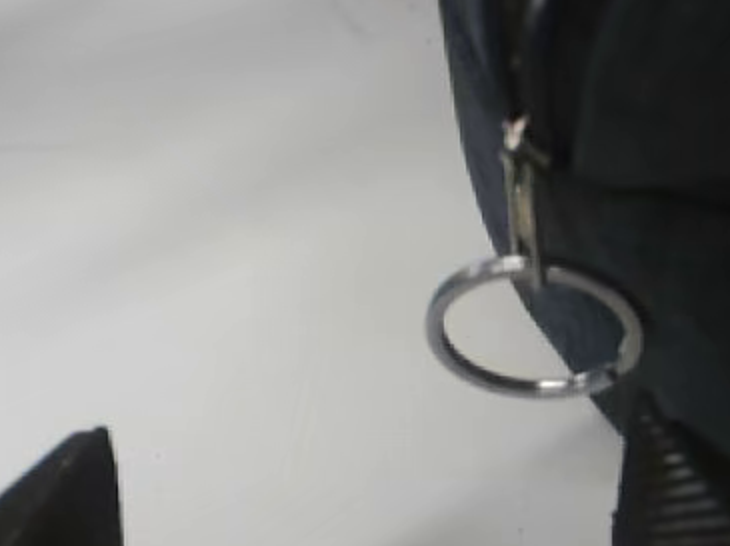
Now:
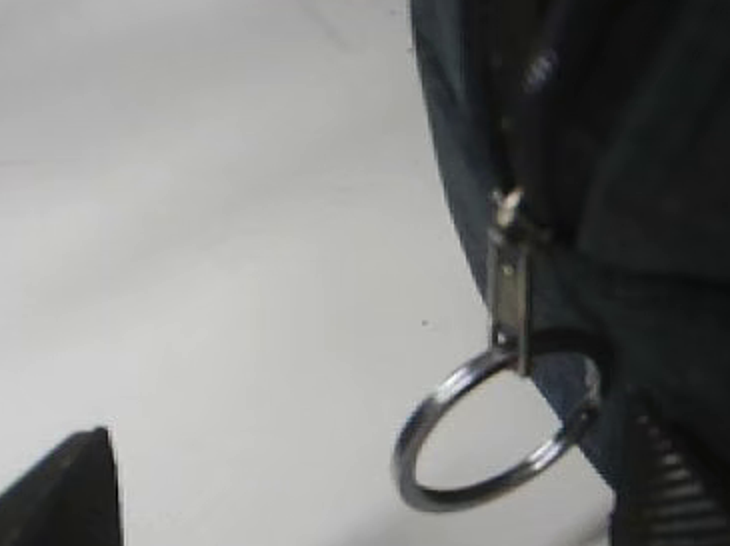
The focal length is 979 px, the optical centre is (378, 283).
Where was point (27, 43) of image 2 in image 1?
[69, 42]
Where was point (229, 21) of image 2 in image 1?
[258, 22]
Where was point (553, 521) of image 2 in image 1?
[556, 460]
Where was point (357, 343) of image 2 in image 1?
[378, 307]
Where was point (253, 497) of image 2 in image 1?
[283, 442]
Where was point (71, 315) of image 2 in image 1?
[114, 285]
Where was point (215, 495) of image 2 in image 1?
[248, 441]
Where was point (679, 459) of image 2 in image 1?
on the gripper
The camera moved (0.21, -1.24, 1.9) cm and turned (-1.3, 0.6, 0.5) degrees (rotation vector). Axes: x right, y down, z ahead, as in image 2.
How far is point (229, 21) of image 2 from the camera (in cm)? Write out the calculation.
Match in image 1: (258, 22)
Lens distortion: small
Without the rotation = (258, 22) rotated by (1.3, -0.6, -0.5) degrees = (244, -1)
Disparity in y = -1 − 21 = -22 px
Pixels from centre = -1 − 283 = -284 px
Depth = (focal length × move down − pixels from centre × move ahead) / disparity = (979 × (-1.24) − (-284) × 1.9) / (-22) = (-1213.96 − (-539.6)) / (-22) = -674.36 / (-22) = 30.7 cm
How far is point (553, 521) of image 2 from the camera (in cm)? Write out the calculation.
Match in image 1: (556, 460)
Lens distortion: small
Without the rotation = (556, 460) rotated by (1.3, -0.6, -0.5) degrees = (546, 435)
Disparity in y = 435 − 521 = -86 px
Pixels from centre = 435 − 283 = 152 px
Depth = (focal length × move down − pixels from centre × move ahead) / disparity = (979 × (-1.24) − 152 × 1.9) / (-86) = (-1213.96 − 288.8) / (-86) = -1502.76 / (-86) = 17.5 cm
